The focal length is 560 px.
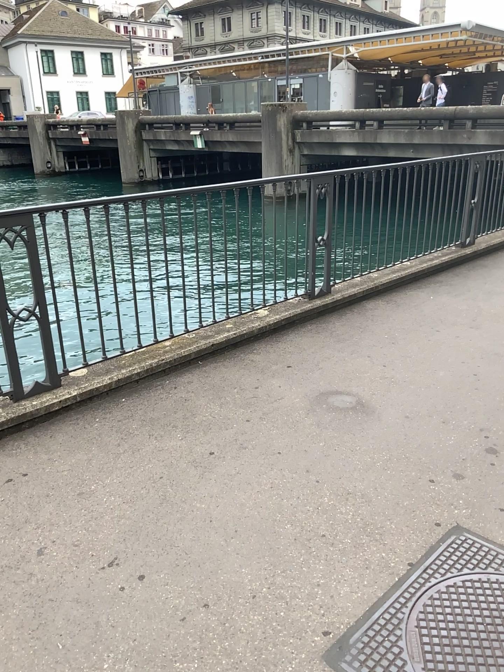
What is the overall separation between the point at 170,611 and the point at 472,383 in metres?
2.33

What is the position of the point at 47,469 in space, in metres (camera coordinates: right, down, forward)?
(-0.96, 0.66, 2.63)

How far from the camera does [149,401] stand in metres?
3.27

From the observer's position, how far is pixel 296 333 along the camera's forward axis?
14.0ft

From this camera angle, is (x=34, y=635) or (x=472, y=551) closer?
(x=34, y=635)

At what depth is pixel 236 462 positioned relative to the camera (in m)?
2.66

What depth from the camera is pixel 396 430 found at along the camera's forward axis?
9.55 ft

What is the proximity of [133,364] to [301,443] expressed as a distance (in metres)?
1.32

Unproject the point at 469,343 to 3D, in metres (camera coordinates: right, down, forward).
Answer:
(1.57, 0.11, 4.00)

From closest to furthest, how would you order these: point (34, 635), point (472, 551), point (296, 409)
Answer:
point (34, 635), point (472, 551), point (296, 409)

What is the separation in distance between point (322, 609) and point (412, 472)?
35.5 inches

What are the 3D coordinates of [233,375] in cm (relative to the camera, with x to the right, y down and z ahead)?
(-11, 30, 358)

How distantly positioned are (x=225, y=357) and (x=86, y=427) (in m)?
1.17

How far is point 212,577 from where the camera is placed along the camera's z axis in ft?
6.54

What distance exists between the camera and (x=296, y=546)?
7.01 ft

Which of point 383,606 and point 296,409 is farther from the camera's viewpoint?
point 296,409

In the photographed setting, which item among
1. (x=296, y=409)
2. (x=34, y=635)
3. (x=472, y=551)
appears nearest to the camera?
(x=34, y=635)

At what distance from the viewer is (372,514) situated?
7.53 feet

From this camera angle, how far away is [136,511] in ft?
7.67

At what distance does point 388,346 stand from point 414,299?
1128 mm

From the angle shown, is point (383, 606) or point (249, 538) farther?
point (249, 538)

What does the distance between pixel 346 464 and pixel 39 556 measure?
53.9 inches

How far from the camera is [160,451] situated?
276 centimetres
